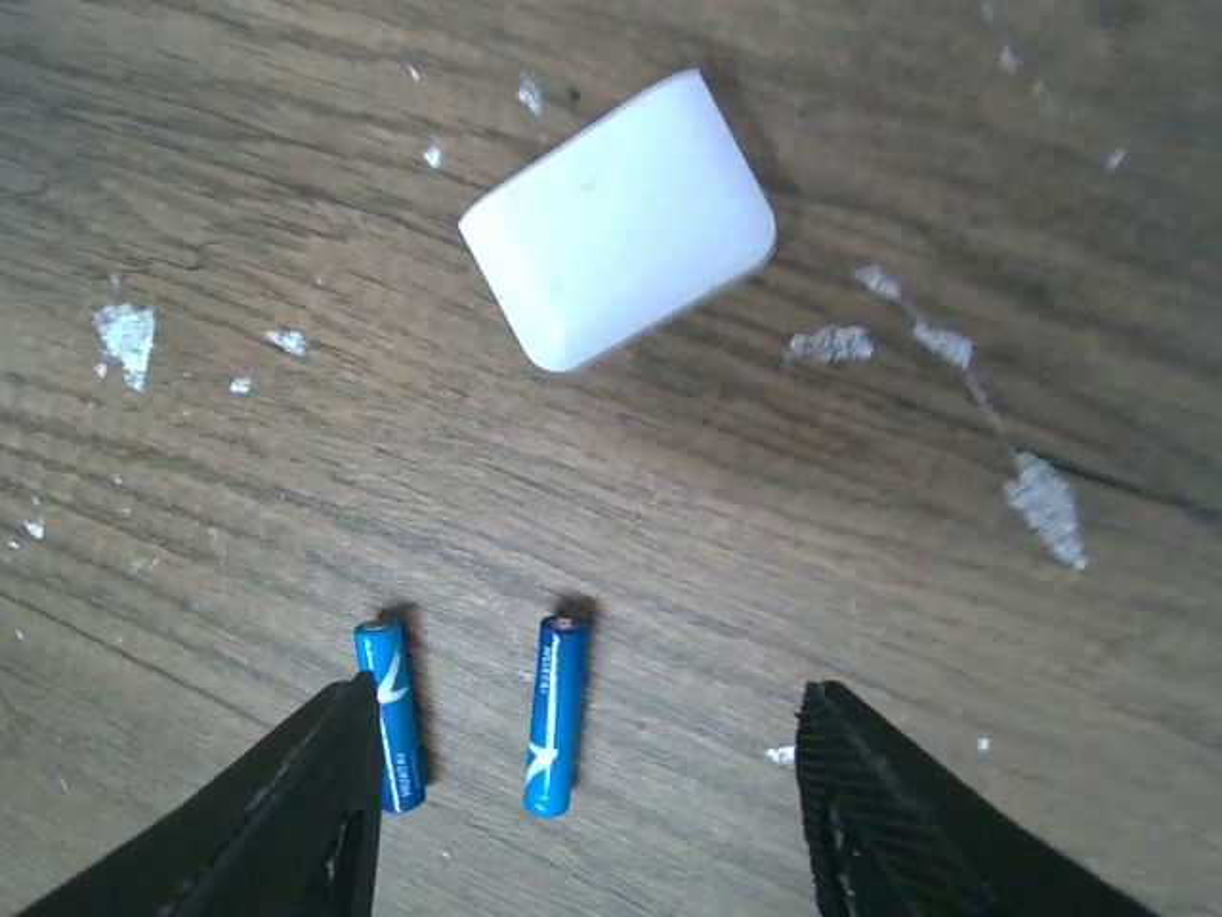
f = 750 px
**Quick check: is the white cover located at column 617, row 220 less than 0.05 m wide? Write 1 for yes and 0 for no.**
1

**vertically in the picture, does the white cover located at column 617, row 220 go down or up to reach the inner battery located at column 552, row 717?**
Down.

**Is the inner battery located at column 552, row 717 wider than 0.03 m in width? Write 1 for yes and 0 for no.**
0

